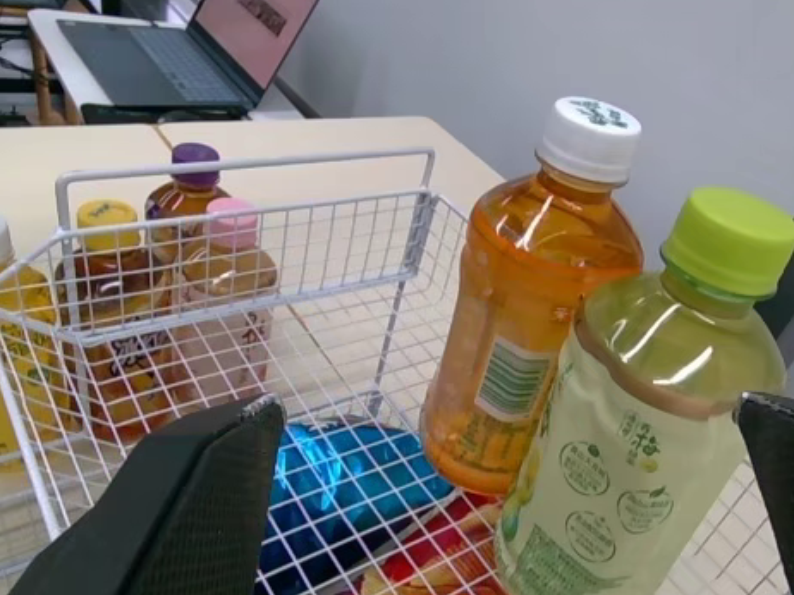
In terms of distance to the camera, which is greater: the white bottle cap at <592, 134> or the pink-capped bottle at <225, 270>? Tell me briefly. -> Looks like the pink-capped bottle.
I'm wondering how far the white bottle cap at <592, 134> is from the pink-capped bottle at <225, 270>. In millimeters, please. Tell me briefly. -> Just about 259 mm.
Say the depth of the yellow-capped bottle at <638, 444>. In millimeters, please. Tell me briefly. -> The depth is 172 mm.
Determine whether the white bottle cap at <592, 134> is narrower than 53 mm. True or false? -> true
